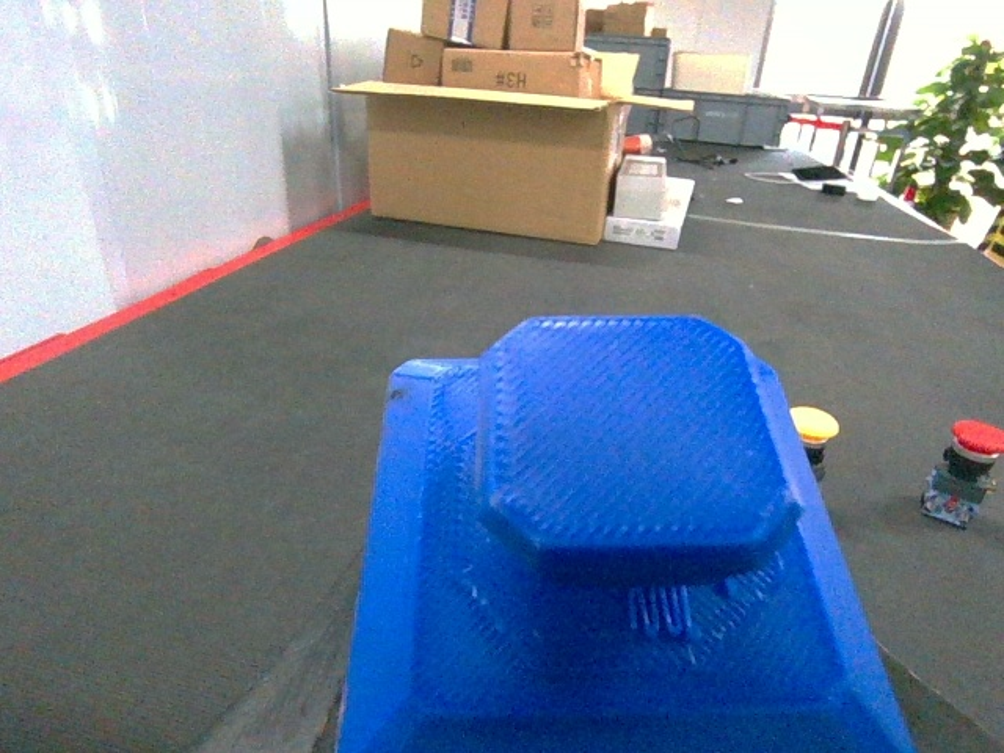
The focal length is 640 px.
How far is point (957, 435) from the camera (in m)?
0.477
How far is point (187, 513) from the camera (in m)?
0.474
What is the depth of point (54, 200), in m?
0.716
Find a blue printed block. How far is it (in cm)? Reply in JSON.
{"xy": [628, 518], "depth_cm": 6.2}
